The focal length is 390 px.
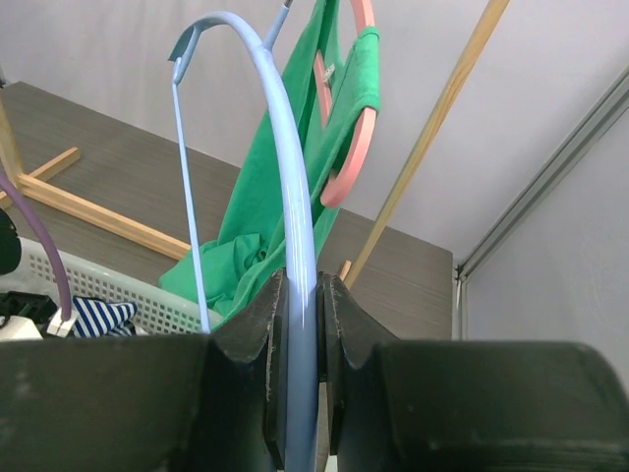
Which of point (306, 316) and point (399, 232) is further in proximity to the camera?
point (399, 232)

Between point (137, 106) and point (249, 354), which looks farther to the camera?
point (137, 106)

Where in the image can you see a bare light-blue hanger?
(285, 177)

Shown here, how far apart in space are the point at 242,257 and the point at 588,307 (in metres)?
0.482

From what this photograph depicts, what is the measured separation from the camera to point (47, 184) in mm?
670

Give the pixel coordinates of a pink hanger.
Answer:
[352,147]

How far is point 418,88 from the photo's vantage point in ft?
2.224

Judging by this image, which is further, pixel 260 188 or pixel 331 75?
pixel 260 188

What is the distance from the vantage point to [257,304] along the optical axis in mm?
107

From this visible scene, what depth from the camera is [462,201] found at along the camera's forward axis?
80.2 cm

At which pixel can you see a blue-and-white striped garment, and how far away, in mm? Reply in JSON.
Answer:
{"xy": [98, 318], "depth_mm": 440}

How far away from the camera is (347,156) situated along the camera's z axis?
0.226m

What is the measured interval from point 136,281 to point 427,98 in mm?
562

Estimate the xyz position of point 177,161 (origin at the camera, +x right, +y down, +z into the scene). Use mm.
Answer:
(-309, -164, 856)

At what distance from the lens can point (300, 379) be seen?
110 mm

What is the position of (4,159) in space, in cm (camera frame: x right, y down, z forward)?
(-51.0, -12.4, 62.3)

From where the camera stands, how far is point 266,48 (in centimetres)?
19.5

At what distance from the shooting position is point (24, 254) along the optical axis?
49.9 centimetres

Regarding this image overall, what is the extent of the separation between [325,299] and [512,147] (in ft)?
2.333

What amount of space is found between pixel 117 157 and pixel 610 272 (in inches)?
35.14
